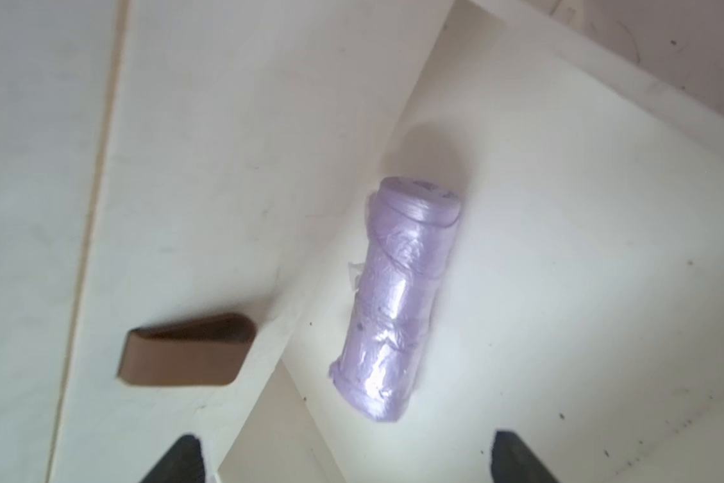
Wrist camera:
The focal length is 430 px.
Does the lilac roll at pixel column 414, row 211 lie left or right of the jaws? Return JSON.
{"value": "right"}
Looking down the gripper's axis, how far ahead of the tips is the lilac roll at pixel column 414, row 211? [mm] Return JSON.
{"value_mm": 92}
